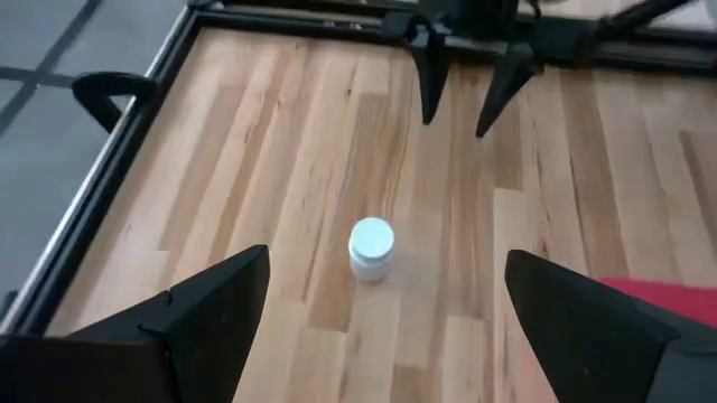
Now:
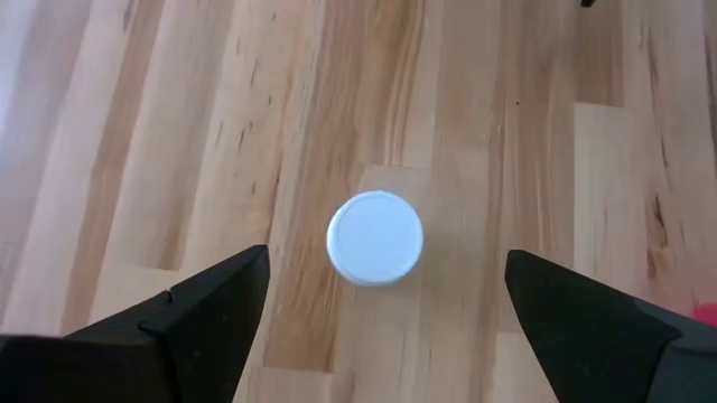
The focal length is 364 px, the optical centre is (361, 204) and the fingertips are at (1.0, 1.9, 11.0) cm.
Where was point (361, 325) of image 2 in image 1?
[365, 306]
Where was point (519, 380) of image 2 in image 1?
[460, 346]
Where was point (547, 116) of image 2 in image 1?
[477, 195]
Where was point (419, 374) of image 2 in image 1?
[399, 338]
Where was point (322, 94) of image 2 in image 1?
[350, 176]
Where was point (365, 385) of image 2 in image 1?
[366, 343]
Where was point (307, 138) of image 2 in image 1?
[340, 199]
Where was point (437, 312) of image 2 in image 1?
[410, 303]
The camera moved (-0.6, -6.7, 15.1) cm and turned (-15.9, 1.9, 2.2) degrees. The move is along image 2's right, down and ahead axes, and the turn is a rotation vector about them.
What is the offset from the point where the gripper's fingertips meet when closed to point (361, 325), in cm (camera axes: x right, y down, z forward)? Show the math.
Match in image 1: (365, 306)
Lens distortion: small
Corrected for the turn = (365, 306) rotated by (15.9, -1.9, -2.2) degrees = (355, 202)
Parallax in y = 202 - 325 = -123 px
Pixels from centre = 202 - 204 = -2 px
Depth = (focal length · move down - pixels from centre · move ahead) / parallax = (364 · (-6.7) - (-2) · 15.1) / (-123) = (-2438.8 - (-30.2)) / (-123) = -2408.6 / (-123) = 19.6 cm
Right of the camera = (x - centre x) · depth / focal length = (361 - 361) · 19.6 / 364 = 0.0 cm
Down from the camera = (y - centre y) · depth / focal length = (325 - 204) · 19.6 / 364 = 6.5 cm
From the fingertips = (right, down, depth) - fingertips = (0.0, 6.5, 19.6) - (1.0, 1.9, 11.0) = (-1.0, 4.6, 8.6) cm
If I closed now, would that point be between the fingertips? no
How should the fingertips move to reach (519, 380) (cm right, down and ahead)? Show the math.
Match in image 1: (460, 346)
Lens distortion: small
Corrected for the turn = (460, 346) rotated by (15.9, -1.9, -2.2) degrees = (444, 235)
Parallax in y = 235 - 380 = -145 px
Pixels from centre = 235 - 204 = 31 px
Depth = (focal length · move down - pixels from centre · move ahead) / parallax = (364 · (-6.7) - 31 · 15.1) / (-145) = (-2438.8 - 468.1) / (-145) = -2906.9 / (-145) = 20.0 cm
Right of the camera = (x - centre x) · depth / focal length = (519 - 361) · 20.0 / 364 = 8.7 cm
Down from the camera = (y - centre y) · depth / focal length = (380 - 204) · 20.0 / 364 = 9.7 cm
From the fingertips = (right, down, depth) - fingertips = (8.7, 9.7, 20.0) - (1.0, 1.9, 11.0) = (7.7, 7.8, 9.0) cm
If I closed now, would that point be between the fingertips? no
